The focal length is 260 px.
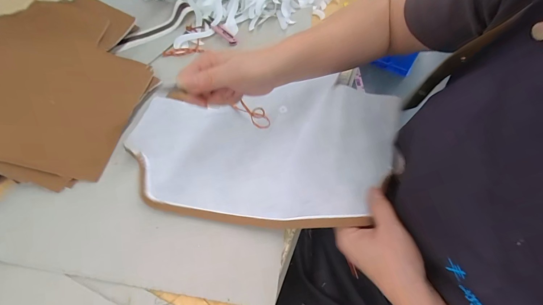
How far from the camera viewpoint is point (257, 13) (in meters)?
0.539

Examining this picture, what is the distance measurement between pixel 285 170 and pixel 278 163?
0.018 meters

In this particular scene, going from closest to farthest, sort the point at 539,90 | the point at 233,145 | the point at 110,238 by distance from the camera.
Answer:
the point at 539,90
the point at 110,238
the point at 233,145

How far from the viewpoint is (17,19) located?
48.9 cm

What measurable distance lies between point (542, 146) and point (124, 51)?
1.946ft

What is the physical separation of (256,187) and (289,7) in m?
0.415

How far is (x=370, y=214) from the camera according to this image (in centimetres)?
28.6

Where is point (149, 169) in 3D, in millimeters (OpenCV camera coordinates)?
(-164, 23, 353)

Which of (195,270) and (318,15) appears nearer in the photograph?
(195,270)

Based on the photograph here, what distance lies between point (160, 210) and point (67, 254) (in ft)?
0.352

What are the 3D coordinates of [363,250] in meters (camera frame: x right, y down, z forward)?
(0.090, 0.096, 0.256)

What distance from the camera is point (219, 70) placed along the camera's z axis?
0.263m

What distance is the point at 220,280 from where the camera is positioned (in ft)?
0.920

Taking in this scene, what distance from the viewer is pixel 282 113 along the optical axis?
410 millimetres

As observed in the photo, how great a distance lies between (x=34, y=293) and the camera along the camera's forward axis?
0.279 meters

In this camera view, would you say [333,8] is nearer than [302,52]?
No

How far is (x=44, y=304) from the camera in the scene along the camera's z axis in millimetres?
276

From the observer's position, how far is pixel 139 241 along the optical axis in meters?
0.310

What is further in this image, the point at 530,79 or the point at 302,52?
the point at 302,52

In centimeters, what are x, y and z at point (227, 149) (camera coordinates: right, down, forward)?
(-6.2, -0.5, 37.4)

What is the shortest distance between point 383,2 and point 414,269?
1.013 ft

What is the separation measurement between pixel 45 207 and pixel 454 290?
0.449 m

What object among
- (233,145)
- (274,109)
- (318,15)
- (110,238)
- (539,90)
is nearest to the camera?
(539,90)
